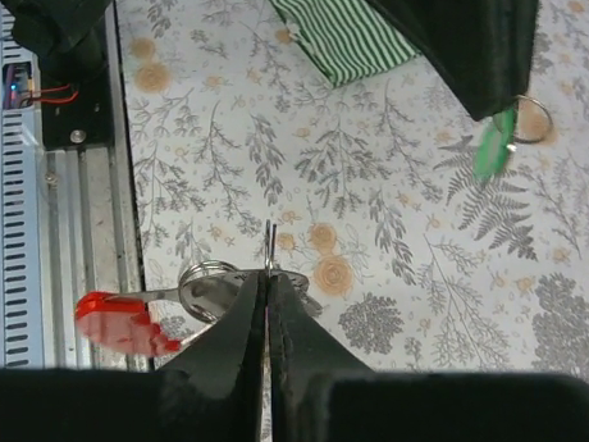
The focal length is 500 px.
When pixel 386,341 and pixel 402,58 are compared by distance to the camera, the closer is pixel 386,341.
Relative to the camera, pixel 569,172 sits at a depth of 58.8 cm.
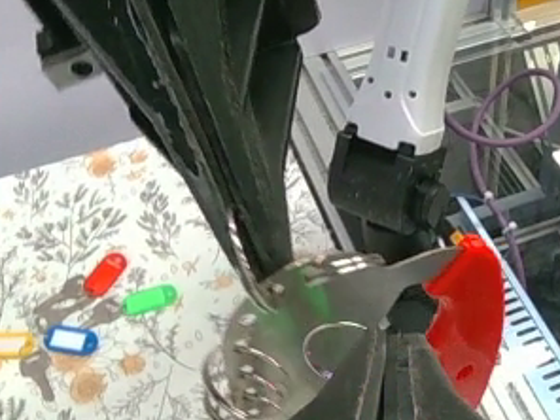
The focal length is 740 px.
When pixel 78,80 and pixel 517,212 are compared by distance to the camera, the closer is pixel 78,80.
Relative to the camera, pixel 93,12 sits at a depth of 16.3 cm.
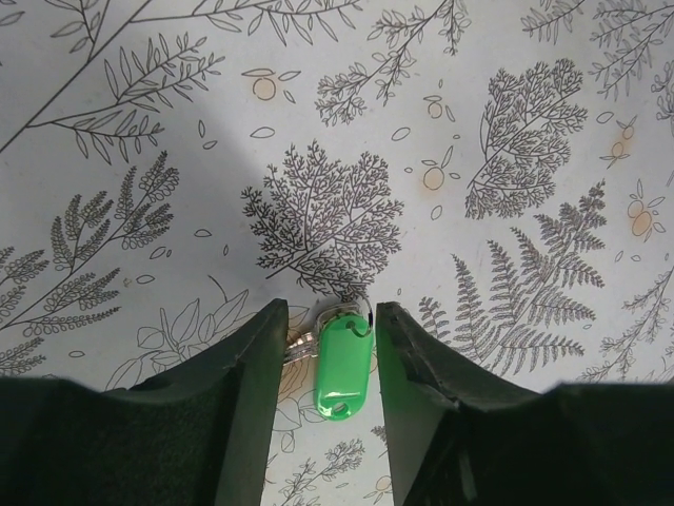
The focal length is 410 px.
When pixel 360,453 and pixel 129,111 are compared by distance to the camera, the closer is pixel 129,111.
Relative to the camera, pixel 482,362 sits at a depth of 19.5 cm.
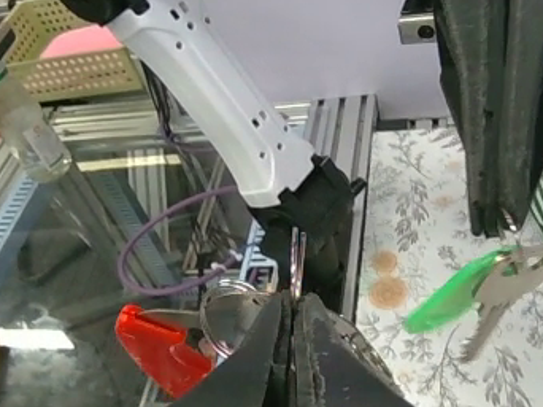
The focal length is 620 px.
When pixel 400,189 and pixel 208,45 are compared by distance to the camera, the closer is pixel 208,45.
Relative to the camera, pixel 59,301 sits at a depth of 72.4 cm.
